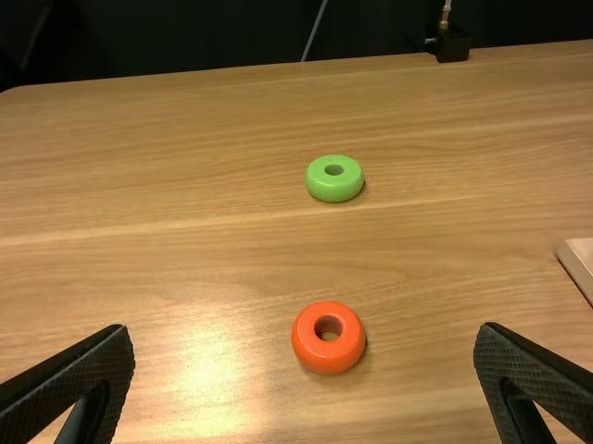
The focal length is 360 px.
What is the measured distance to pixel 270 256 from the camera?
27.8 centimetres

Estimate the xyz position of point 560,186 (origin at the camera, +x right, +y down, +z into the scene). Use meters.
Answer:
(0.233, -0.030, 0.322)

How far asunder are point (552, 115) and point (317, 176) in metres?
0.30

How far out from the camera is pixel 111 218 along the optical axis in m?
0.32

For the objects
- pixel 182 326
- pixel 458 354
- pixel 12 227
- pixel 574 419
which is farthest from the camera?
pixel 12 227

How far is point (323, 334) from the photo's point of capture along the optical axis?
0.22m

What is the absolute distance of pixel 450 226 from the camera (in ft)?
0.96

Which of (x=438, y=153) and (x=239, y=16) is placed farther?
(x=239, y=16)

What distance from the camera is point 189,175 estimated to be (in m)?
0.36

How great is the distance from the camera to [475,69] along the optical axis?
0.52 metres

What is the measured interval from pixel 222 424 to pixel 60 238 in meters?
0.22

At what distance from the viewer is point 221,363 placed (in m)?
0.22

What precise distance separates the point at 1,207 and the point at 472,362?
41.3 cm

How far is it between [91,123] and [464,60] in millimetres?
533

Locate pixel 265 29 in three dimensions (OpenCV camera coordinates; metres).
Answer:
(-0.055, -0.306, 0.575)

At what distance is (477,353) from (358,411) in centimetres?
13.5

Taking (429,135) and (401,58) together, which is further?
(401,58)

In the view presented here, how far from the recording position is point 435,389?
200mm

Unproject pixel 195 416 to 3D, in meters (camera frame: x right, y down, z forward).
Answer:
(-0.057, 0.107, 0.196)

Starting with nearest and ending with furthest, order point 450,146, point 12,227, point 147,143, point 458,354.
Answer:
point 458,354 < point 12,227 < point 450,146 < point 147,143

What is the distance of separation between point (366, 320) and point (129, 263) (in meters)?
0.18

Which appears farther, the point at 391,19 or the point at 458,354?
the point at 391,19

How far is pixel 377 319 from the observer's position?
0.768 ft
